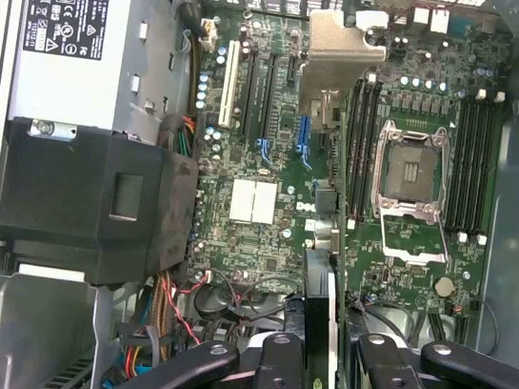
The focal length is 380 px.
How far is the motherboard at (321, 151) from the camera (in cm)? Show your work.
Actual span ≈ 30.9 cm
Edge pixels: (197, 137), (494, 171)
Apparent span = √((494 − 197)² + (171 − 137)²) = 299 px
Depth = focal length × actual span ÷ apparent span = 380 × 30.9 ÷ 299 = 39.3 cm
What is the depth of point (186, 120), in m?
0.35
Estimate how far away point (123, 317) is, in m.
0.30
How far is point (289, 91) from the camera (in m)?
0.39
